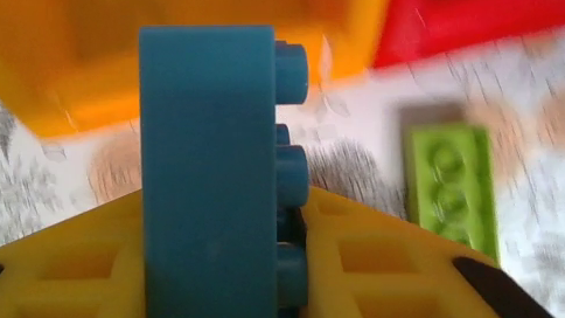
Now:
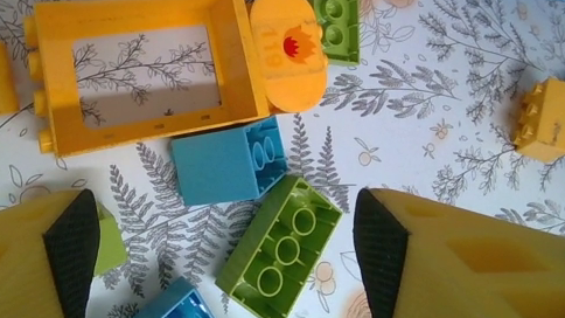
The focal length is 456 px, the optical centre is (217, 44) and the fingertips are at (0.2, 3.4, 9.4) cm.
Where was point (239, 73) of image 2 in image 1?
out of view
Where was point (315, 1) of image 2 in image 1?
[421, 190]
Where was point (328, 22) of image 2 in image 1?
[445, 221]
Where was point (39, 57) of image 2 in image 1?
out of view
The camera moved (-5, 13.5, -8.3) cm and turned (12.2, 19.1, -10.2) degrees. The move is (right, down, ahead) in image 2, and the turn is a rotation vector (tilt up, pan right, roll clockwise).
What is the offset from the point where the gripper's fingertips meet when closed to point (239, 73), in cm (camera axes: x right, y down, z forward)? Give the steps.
Match in image 1: out of view, so can't triangulate
Depth by eye ≈ 22.2 cm
Right of the camera = (x − centre x) × depth / focal length = (239 − 217) × 22.2 / 456 = 1.1 cm
Down from the camera = (y − centre y) × depth / focal length = (73 − 44) × 22.2 / 456 = 1.4 cm
Offset = (right, down, depth) − fingertips = (1.1, 1.4, 22.2) − (0.2, 3.4, 9.4) = (0.9, -2.0, 12.8) cm
Between the fingers? no
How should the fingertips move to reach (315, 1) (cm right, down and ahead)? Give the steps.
Match in image 1: (421, 190)
Lens distortion: small
With the camera's turn undone = (421, 190) rotated by (-12.2, -19.1, 10.2) degrees = (231, 312)
Shift in y = 312 − 1 = 311 px
Pixels from centre = 312 − 44 = 268 px
Depth = (focal length × move down − pixels from centre × move ahead) / shift = (456 × 13.5 − 268 × (-8.3)) / 311 = (6156 − (-2224.4)) / 311 = 8380.4 / 311 = 26.9 cm
Right of the camera = (x − centre x) × depth / focal length = (315 − 217) × 26.9 / 456 = 5.8 cm
Down from the camera = (y − centre y) × depth / focal length = (1 − 44) × 26.9 / 456 = -2.5 cm
Offset = (right, down, depth) − fingertips = (5.8, -2.5, 26.9) − (0.2, 3.4, 9.4) = (5.6, -5.9, 17.5) cm
Between the fingers? no
